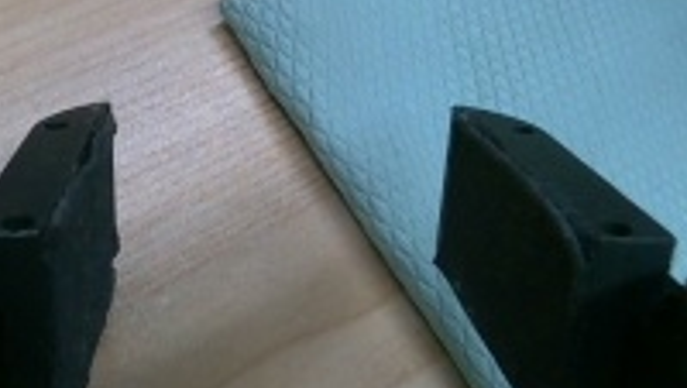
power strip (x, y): No power strip in this image.
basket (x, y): Not in view.
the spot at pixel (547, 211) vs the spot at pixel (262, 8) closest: The spot at pixel (547, 211).
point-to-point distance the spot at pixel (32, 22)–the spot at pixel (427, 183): 74 millimeters.
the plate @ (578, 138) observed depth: Not visible.
